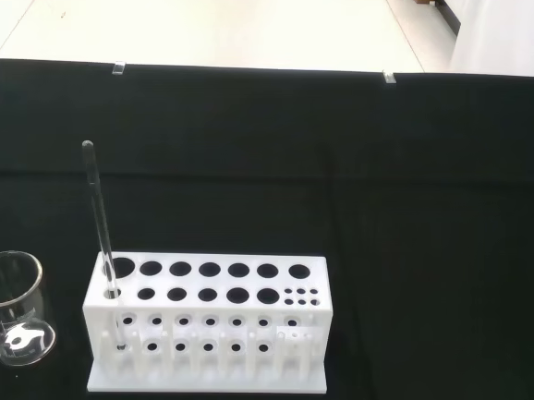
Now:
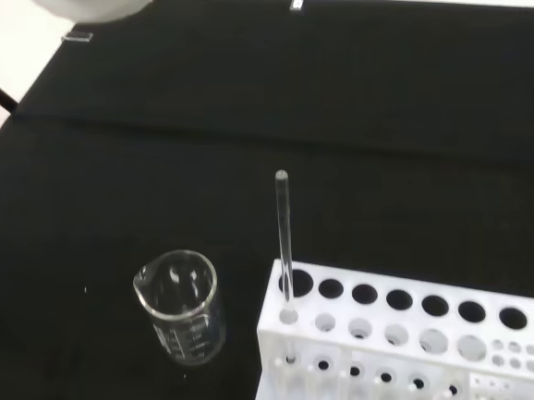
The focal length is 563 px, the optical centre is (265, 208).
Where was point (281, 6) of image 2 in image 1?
[104, 72]
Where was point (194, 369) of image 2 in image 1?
[25, 368]
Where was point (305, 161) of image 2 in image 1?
[130, 189]
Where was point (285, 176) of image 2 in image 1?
[91, 142]
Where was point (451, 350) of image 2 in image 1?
[251, 299]
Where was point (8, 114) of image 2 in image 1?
out of view
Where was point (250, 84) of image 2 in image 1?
[77, 131]
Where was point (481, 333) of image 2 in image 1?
[275, 284]
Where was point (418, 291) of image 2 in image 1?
[225, 261]
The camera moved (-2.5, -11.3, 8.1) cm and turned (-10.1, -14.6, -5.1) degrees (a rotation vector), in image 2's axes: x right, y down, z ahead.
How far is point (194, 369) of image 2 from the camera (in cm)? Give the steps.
Match in image 1: (25, 368)
Lens distortion: small
Corrected for the turn = (25, 368) rotated by (10.1, 14.6, 5.1) degrees = (178, 244)
Disparity in y = 244 - 369 = -125 px
Pixels from centre = 244 - 208 = 36 px
Depth = (focal length * move down - pixels from centre * move ahead) / disparity = (563 * (-11.3) - 36 * 8.1) / (-125) = (-6361.9 - 291.6) / (-125) = -6653.5 / (-125) = 53.2 cm
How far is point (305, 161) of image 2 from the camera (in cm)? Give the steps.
Match in image 1: (130, 189)
Lens distortion: small
Corrected for the turn = (130, 189) rotated by (10.1, 14.6, 5.1) degrees = (281, 84)
Disparity in y = 84 - 161 = -77 px
Pixels from centre = 84 - 208 = -124 px
Depth = (focal length * move down - pixels from centre * move ahead) / disparity = (563 * (-11.3) - (-124) * 8.1) / (-77) = (-6361.9 - (-1004.4)) / (-77) = -5357.5 / (-77) = 69.6 cm
